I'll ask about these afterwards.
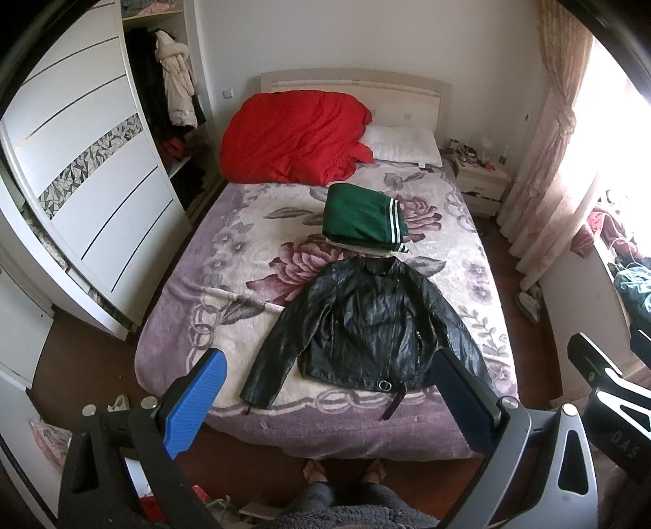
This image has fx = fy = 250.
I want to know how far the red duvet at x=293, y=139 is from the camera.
1.20 metres

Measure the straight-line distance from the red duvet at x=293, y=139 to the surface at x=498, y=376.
1.36 metres

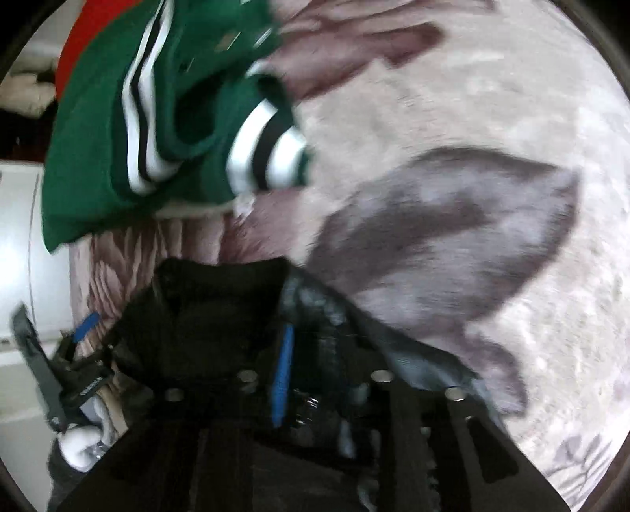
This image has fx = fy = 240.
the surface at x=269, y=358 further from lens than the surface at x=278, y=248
no

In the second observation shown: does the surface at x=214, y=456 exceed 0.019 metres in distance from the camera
yes

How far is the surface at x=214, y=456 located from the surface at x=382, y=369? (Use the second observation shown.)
0.06 metres

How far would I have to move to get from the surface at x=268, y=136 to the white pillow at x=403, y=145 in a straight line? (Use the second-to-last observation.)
0.77 metres

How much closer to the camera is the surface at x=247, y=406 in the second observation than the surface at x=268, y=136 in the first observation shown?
1.16 metres

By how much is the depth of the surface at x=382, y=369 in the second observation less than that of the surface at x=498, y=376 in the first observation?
0.47 metres

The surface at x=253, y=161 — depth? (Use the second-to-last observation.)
1.24 metres

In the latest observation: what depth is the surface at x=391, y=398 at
0.06 metres

